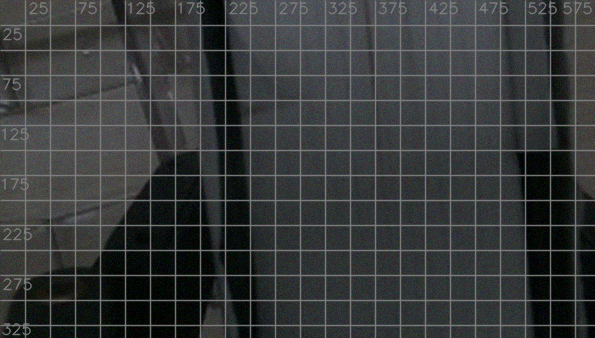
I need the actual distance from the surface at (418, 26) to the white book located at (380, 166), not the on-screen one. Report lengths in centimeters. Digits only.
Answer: 1.8
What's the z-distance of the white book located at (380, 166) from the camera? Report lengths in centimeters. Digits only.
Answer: 7.0
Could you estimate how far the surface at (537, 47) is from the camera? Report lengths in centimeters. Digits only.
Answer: 6.8
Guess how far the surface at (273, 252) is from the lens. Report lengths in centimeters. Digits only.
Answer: 7.0
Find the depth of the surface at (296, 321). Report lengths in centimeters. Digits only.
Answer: 7.1
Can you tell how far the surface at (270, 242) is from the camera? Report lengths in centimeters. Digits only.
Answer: 7.0
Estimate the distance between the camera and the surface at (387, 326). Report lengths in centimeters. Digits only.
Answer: 7.1
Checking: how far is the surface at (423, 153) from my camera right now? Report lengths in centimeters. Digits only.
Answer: 7.0
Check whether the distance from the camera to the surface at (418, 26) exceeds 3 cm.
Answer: Yes.
